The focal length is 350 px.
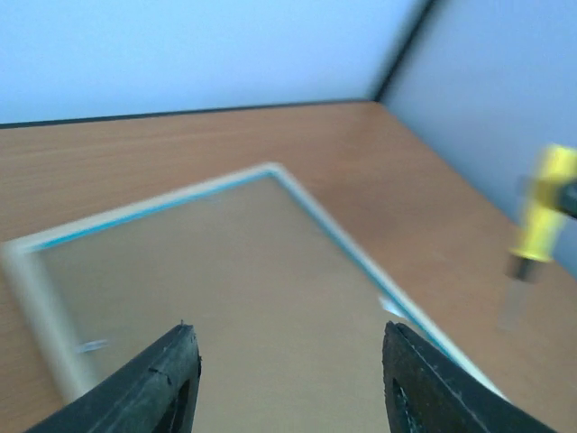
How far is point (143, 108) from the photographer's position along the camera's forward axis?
557 mm

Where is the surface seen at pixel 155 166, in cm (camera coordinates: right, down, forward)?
(-17.3, -6.8, 46.7)

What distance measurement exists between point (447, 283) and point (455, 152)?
0.393 meters

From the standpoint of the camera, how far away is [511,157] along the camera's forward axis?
2.243ft

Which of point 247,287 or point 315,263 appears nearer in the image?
point 247,287

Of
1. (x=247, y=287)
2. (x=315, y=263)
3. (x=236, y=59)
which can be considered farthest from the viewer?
(x=236, y=59)

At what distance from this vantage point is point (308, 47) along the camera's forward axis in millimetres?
654

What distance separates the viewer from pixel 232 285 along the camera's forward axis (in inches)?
14.77

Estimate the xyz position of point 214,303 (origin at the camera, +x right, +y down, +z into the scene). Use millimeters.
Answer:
(-72, 86, 355)

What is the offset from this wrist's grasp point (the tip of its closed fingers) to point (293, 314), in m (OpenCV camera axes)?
(0.007, 0.068, 0.281)

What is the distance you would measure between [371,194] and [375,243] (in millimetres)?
109

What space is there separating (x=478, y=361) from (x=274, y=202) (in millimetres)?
319

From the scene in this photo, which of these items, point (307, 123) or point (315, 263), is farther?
point (307, 123)

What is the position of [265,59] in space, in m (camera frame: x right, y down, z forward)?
(-0.035, -0.278, 0.618)

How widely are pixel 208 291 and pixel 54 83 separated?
35.0cm

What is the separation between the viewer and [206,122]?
56.9 centimetres

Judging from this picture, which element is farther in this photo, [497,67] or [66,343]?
[497,67]

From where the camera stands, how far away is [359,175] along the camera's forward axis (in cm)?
60.5

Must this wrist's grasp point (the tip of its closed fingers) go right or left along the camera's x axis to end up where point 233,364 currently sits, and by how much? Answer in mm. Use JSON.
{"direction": "left", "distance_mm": 48}

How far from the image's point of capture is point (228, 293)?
14.44 inches

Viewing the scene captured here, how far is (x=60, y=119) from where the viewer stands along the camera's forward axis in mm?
495

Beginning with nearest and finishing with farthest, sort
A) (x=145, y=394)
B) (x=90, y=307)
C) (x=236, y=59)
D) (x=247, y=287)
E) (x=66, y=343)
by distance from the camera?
(x=145, y=394), (x=66, y=343), (x=90, y=307), (x=247, y=287), (x=236, y=59)

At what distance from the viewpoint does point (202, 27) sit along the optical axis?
51.1cm

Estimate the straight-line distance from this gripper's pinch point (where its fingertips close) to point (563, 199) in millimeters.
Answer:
245

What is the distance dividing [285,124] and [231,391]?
46.2 cm

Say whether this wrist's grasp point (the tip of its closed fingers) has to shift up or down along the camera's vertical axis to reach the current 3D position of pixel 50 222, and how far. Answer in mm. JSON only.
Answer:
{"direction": "up", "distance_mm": 30}

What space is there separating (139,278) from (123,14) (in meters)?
0.335
